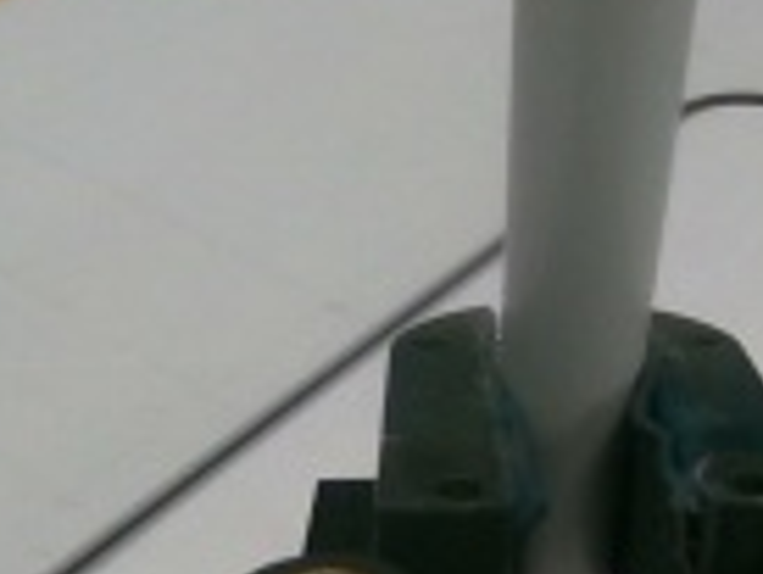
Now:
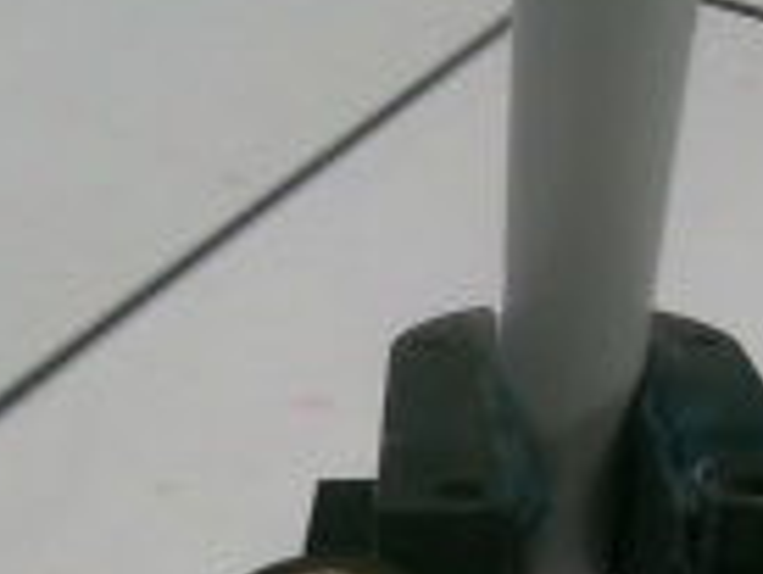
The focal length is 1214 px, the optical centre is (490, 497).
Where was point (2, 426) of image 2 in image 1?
out of view
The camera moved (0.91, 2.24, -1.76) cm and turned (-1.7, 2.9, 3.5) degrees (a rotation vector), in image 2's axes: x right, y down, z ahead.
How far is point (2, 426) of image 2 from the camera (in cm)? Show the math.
Match in image 1: out of view, so can't triangulate
Depth by eye ≈ 18.2 cm
